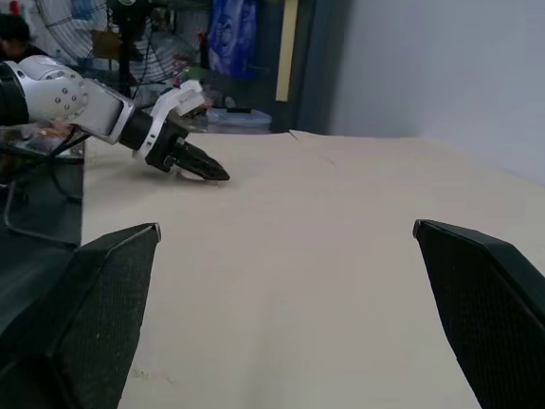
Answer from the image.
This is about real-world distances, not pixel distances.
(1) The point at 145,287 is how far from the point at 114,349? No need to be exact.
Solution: ~22 mm
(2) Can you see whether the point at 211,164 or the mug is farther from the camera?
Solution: I don't see any mug in this image.
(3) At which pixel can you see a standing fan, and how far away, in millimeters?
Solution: 118,3, 853 mm
